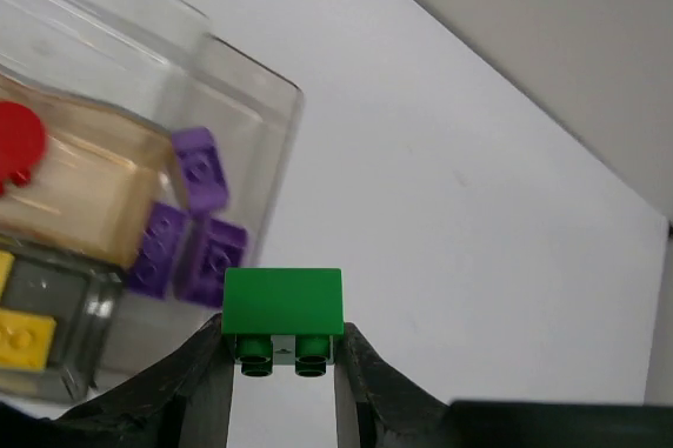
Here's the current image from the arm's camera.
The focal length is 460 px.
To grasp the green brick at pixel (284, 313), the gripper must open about three centimetres.
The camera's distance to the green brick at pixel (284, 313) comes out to twelve centimetres.
